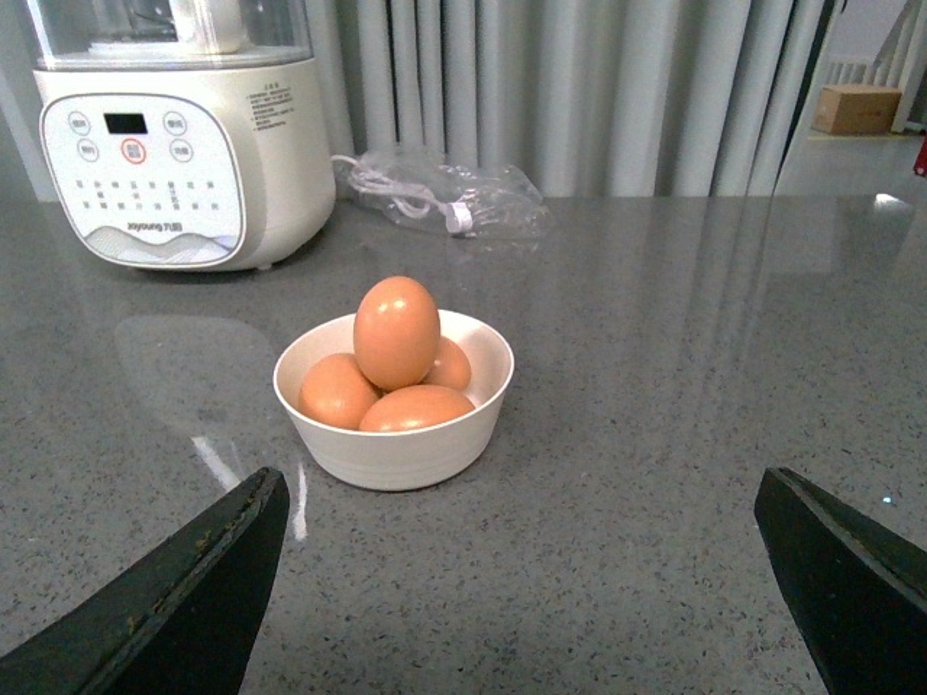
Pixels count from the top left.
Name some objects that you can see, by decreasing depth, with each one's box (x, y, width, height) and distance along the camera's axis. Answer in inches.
clear plastic bag: [332, 145, 218, 94], 24.6 in
white power cord: [332, 155, 142, 78], 24.5 in
white kitchen appliance: [22, 0, 313, 271], 16.2 in
brown egg: [421, 336, 51, 55], 12.1 in
brown egg: [298, 353, 81, 77], 10.9 in
brown egg: [353, 277, 87, 114], 10.5 in
brown egg: [359, 385, 115, 48], 10.2 in
white bowl: [274, 310, 240, 181], 9.9 in

